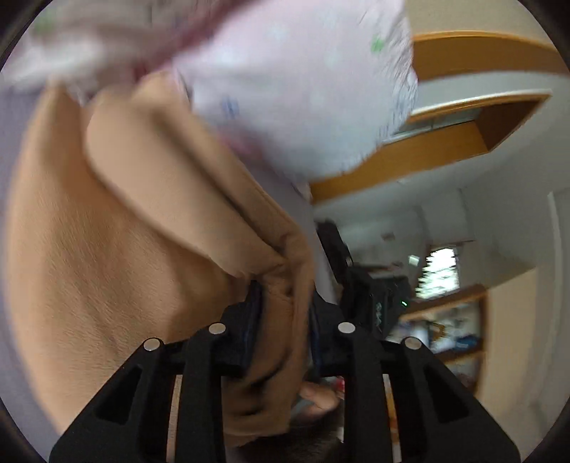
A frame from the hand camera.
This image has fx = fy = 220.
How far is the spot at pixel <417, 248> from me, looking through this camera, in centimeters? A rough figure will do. 357 centimeters
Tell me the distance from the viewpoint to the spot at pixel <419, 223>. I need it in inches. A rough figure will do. 134 inches
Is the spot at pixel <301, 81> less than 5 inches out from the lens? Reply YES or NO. NO
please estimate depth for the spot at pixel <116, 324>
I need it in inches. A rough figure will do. 4 inches
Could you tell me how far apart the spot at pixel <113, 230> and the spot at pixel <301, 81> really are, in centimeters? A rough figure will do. 23 centimeters
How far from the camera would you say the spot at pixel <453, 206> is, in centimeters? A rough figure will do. 305 centimeters
